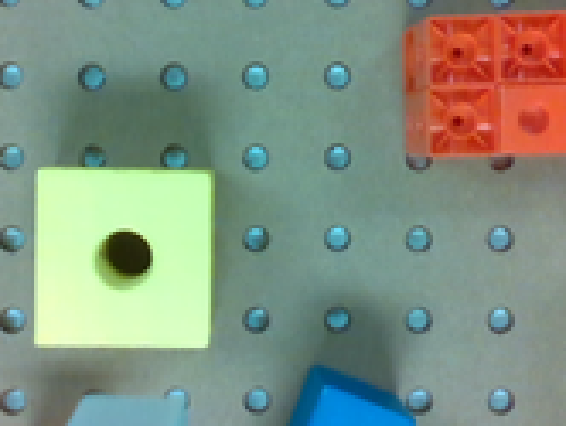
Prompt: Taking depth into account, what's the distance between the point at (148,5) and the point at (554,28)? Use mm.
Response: 120mm

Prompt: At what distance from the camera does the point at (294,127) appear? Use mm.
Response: 324mm

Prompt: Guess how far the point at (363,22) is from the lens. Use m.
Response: 0.323m

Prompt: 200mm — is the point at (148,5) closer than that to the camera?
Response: no

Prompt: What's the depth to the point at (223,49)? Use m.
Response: 0.321m

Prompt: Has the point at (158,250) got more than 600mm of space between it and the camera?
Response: no

